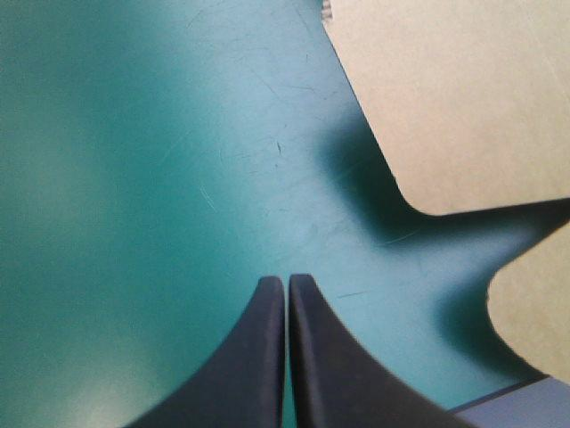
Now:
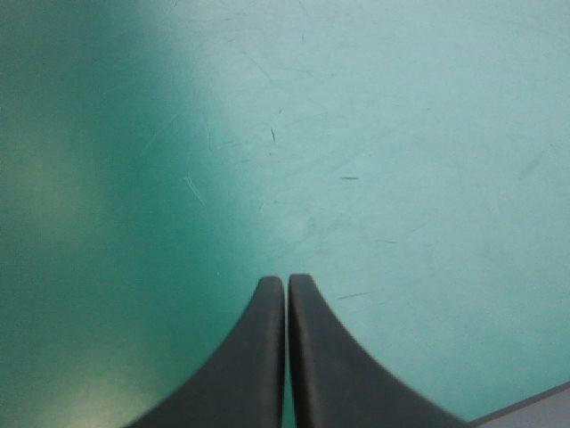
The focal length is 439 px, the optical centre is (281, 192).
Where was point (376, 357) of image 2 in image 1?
[371, 350]
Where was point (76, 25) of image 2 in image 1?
[97, 44]
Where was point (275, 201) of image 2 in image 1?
[281, 208]
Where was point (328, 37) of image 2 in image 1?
[329, 57]
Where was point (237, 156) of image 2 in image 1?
[246, 167]
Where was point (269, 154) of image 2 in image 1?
[275, 166]
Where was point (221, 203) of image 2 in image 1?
[231, 210]
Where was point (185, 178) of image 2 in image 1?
[199, 187]
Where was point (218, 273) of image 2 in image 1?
[229, 274]
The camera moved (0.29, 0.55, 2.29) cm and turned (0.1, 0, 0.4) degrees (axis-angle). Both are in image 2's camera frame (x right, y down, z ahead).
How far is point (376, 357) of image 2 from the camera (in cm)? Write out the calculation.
In image 1: (371, 350)
Lens distortion: small
Without the rotation = (371, 350) rotated by (-0.1, 0, -0.4) degrees = (372, 350)
Shift in y = 350 − 357 = -7 px, too small to triangulate
Estimated depth ≈ 20.6 cm
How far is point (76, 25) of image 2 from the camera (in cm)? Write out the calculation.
In image 1: (97, 44)
Lens distortion: small
Without the rotation = (97, 44) rotated by (-0.1, 0, -0.4) degrees = (96, 46)
Shift in y = 46 − 25 = 21 px
Pixels from centre = 46 − 192 = -146 px
Depth = (focal length × move down − pixels from centre × move ahead) / shift = (439 × 0.55 − (-146) × 2.29) / 21 = (241.45 − (-334.34)) / 21 = 575.79 / 21 = 27.4 cm
